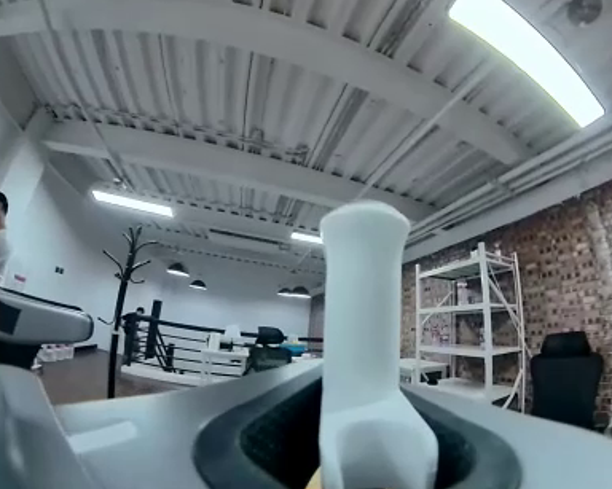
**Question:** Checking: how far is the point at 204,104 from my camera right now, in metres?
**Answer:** 2.056

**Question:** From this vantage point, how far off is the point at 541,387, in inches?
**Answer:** 37.4

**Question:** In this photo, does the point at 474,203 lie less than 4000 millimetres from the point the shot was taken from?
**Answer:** Yes.

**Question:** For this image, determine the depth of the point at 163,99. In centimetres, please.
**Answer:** 201.8

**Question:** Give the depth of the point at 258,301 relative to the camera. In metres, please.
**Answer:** 5.432

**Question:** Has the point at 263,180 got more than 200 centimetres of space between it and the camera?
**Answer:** Yes.

